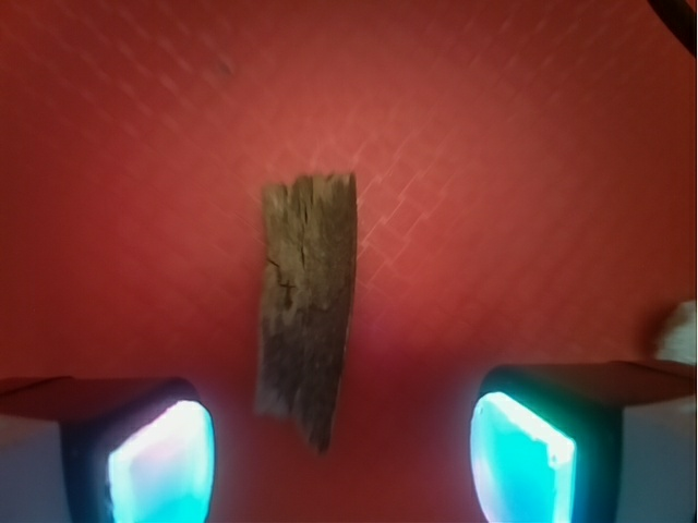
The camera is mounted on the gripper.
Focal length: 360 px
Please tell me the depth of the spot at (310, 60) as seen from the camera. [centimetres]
9.9 cm
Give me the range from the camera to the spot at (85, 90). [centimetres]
9.6 cm
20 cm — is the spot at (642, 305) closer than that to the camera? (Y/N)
Y
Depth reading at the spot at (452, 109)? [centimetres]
10.1 cm
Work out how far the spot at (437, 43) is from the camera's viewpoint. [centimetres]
10.1 cm
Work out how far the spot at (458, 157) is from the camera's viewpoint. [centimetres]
10.1 cm
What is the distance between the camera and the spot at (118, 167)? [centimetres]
9.7 cm
